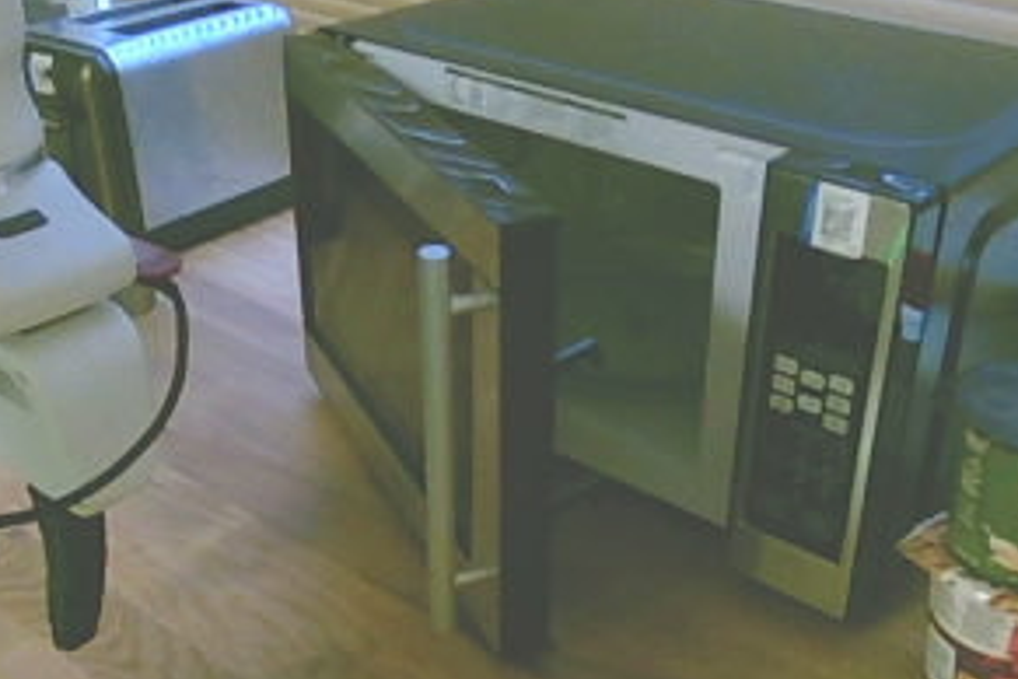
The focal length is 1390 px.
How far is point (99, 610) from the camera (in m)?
0.617
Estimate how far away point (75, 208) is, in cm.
52.8
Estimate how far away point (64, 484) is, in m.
0.528
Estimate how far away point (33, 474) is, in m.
0.545
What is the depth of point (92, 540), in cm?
59.0
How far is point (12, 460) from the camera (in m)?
0.553
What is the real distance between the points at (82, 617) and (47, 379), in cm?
15.0
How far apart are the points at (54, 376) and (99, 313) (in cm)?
3.3
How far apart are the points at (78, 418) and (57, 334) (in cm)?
3.2
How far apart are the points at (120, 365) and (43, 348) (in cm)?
3.0
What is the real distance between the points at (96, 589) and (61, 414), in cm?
12.8
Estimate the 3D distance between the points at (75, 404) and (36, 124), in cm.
11.2
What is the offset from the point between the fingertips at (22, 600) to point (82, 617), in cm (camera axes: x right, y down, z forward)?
3.8, 0.3, -3.6
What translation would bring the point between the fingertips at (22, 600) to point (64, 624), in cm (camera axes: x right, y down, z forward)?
3.2, 0.5, -4.3
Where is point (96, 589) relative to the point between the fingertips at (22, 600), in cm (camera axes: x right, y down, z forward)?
4.5, -0.9, -3.8
